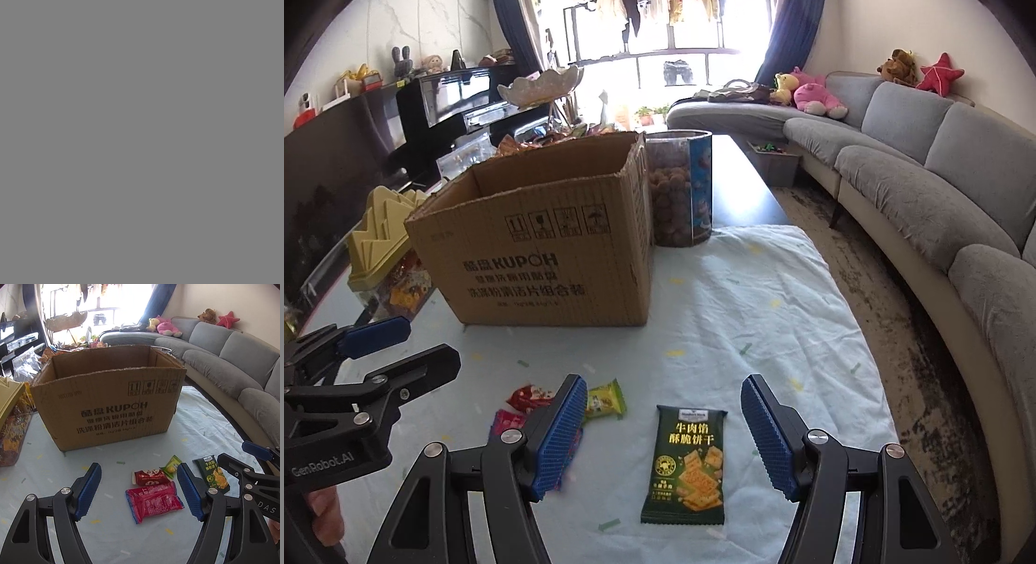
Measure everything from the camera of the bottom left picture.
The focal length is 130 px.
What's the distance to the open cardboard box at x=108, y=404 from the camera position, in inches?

7.3in

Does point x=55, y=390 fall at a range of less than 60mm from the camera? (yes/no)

No

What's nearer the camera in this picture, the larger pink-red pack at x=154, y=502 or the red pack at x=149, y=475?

The larger pink-red pack

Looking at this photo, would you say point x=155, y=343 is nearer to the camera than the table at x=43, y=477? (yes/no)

No

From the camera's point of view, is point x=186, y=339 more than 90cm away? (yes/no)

Yes

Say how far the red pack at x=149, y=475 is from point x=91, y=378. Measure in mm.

159mm

